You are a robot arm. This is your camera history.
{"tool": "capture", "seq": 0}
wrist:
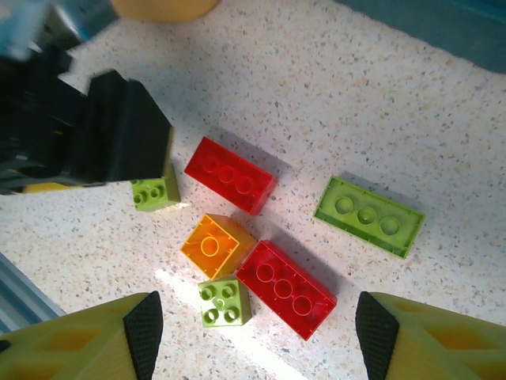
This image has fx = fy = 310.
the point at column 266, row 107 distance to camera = 10 inches.
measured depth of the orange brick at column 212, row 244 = 8 inches.
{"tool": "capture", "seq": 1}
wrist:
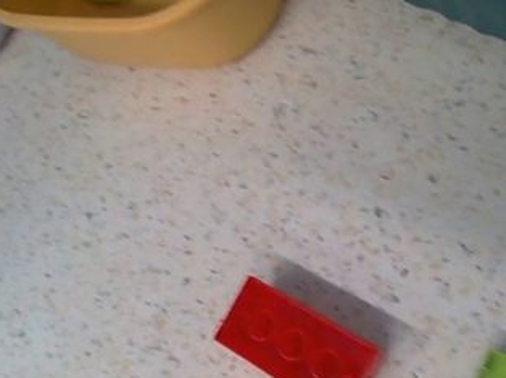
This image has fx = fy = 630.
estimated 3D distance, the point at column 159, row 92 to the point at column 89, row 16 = 3 inches.
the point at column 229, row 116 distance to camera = 13 inches.
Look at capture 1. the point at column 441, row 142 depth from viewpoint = 11 inches.
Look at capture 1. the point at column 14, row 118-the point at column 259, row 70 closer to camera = The point at column 259, row 70.
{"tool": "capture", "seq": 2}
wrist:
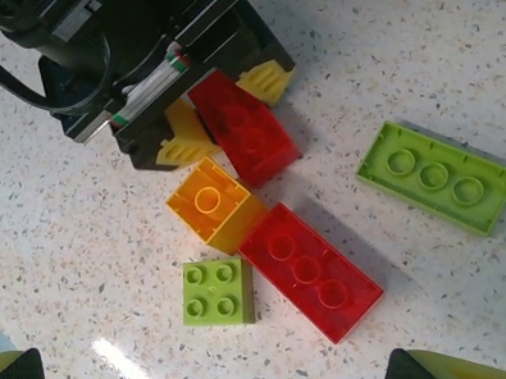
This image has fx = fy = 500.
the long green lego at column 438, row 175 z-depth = 10 inches.
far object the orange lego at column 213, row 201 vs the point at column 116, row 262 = The point at column 116, row 262.
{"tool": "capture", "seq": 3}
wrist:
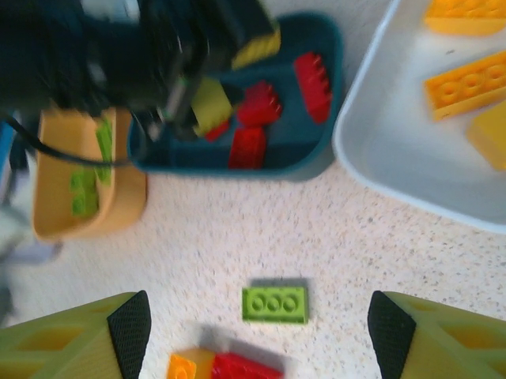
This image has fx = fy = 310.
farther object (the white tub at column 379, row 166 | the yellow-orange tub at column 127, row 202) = The yellow-orange tub.
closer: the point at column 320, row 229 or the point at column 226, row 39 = The point at column 226, row 39.
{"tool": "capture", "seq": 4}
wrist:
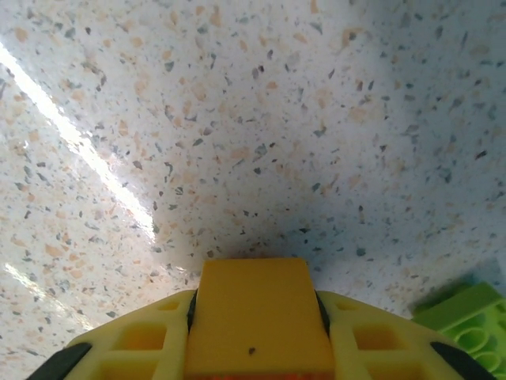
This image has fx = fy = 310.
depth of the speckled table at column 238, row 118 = 3 inches.
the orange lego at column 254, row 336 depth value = 3 inches.
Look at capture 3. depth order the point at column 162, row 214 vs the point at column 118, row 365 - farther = The point at column 162, row 214.
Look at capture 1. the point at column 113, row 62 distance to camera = 14 inches.
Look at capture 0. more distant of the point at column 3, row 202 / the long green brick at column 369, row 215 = The point at column 3, row 202.
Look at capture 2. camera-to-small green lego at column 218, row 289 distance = 10 inches.
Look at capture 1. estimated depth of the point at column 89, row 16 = 15 inches.
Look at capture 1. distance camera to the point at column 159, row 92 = 14 inches.
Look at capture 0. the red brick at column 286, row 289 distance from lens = 8 inches.
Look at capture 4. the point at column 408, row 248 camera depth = 4 inches.
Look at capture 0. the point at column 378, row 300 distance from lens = 3 inches.
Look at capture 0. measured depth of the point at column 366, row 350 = 3 inches.
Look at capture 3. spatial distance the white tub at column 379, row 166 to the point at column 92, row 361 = 11 inches.
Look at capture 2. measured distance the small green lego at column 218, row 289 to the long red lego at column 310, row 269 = 2 inches.
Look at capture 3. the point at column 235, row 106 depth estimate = 11 inches.
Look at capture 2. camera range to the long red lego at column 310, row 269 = 9 inches.
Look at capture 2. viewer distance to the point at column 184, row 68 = 8 inches.
